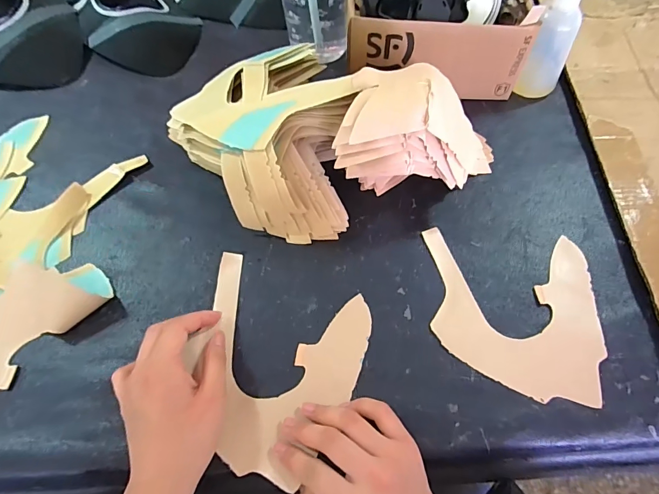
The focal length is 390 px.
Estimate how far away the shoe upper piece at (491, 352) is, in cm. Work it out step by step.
Opposite edges: (429, 327), (601, 327)
True span ~ 16.1 cm
Apparent span = 601 - 429 = 172 px
Depth = focal length * true span / apparent span = 390 * 16.1 / 172 = 36.5 cm
